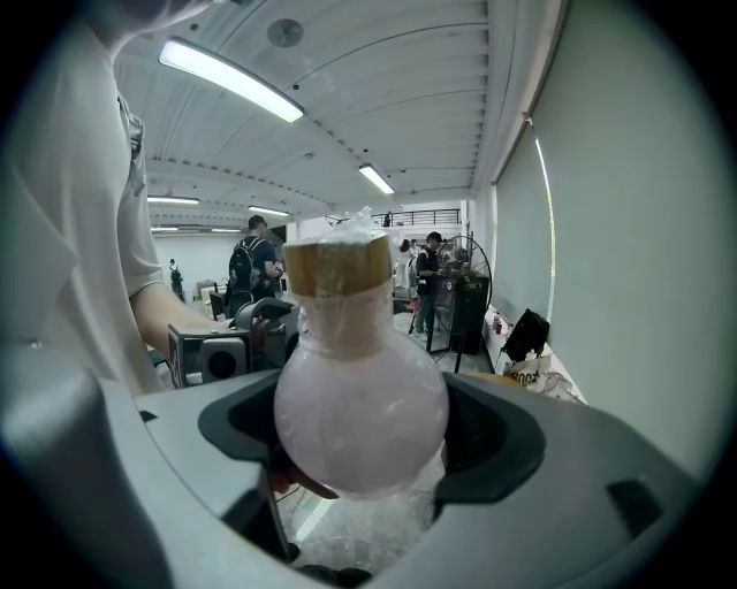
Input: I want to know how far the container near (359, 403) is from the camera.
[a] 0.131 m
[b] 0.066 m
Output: b
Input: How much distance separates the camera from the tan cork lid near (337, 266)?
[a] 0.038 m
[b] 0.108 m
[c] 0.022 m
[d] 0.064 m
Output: d
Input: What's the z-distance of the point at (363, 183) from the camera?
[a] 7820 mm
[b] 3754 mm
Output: b
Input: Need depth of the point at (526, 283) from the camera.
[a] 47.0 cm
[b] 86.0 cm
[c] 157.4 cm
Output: c
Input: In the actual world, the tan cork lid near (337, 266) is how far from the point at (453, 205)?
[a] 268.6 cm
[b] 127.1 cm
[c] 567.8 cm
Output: c
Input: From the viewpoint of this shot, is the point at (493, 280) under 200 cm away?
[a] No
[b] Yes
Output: a
